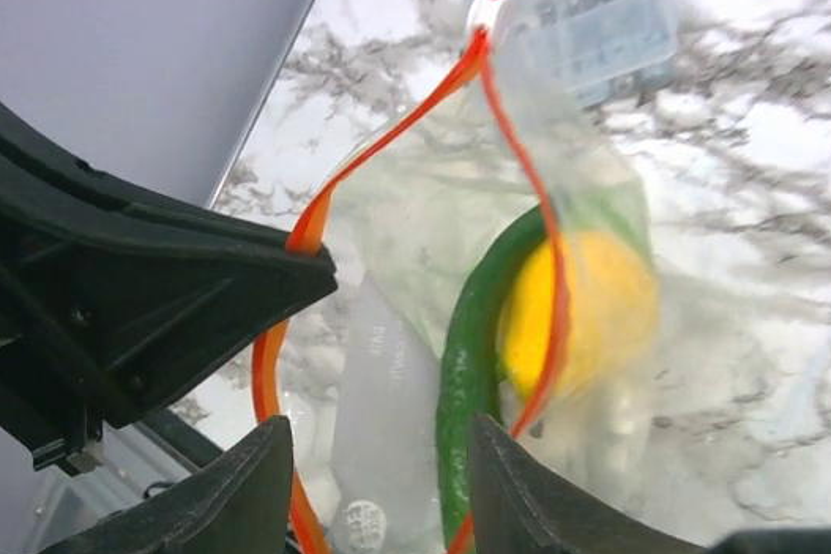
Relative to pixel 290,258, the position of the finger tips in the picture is lower.
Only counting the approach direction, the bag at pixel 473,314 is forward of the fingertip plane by 9.3cm.
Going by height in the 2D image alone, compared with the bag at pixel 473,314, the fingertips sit lower.
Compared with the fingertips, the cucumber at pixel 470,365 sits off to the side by 3.3cm right.
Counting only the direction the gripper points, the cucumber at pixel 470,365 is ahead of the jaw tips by 7.2cm.
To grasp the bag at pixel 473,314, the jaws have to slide right.
